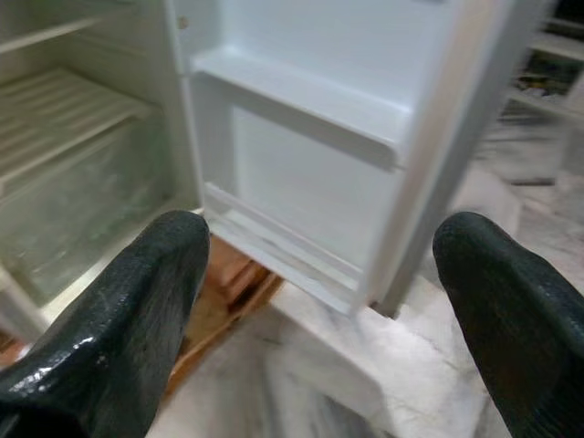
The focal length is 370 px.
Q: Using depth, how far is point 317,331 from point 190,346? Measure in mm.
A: Roughly 301 mm.
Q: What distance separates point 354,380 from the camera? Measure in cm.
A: Roughly 83.9 cm.
